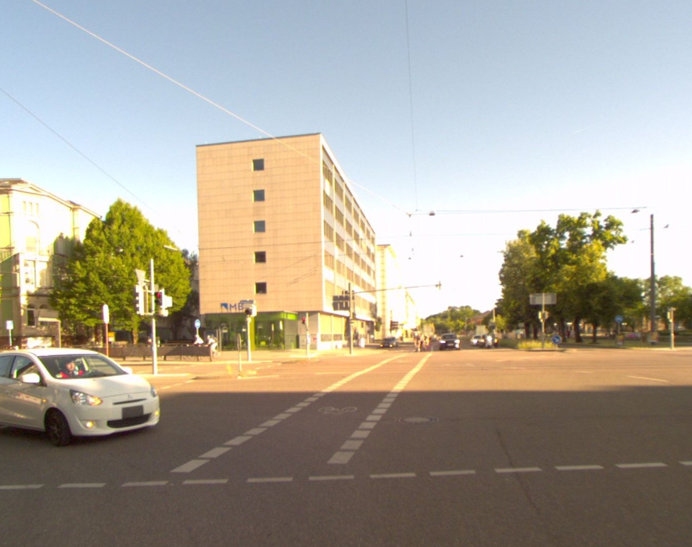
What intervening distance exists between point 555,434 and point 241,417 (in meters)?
6.03

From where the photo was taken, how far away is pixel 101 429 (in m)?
6.98

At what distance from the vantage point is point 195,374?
19654mm

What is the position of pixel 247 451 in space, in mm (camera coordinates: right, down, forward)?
(-1459, 2664, 6820)

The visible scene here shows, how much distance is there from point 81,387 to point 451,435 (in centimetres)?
602

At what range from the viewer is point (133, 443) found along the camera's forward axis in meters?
7.62

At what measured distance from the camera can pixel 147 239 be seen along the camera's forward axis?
1948 inches

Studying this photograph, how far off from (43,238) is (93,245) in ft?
31.5

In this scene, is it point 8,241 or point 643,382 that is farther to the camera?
point 8,241

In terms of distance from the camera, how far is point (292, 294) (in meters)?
51.2

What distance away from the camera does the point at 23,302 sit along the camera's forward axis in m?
45.1

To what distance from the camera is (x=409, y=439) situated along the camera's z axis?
288 inches

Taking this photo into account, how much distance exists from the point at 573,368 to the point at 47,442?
718 inches

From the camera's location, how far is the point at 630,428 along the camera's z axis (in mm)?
7440

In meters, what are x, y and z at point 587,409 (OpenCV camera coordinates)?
(4.83, 2.72, 9.16)

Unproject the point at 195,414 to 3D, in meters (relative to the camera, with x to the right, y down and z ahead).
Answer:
(-3.28, 3.09, 10.10)

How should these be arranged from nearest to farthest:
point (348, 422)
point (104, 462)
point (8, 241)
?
point (104, 462) → point (348, 422) → point (8, 241)

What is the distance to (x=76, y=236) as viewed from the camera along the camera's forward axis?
53.7 m

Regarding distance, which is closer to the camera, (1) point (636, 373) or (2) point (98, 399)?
(2) point (98, 399)

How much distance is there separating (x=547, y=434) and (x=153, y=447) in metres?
6.28

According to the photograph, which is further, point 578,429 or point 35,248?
point 35,248

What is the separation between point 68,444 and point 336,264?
50820 millimetres

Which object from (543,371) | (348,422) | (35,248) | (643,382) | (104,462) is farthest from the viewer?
(35,248)
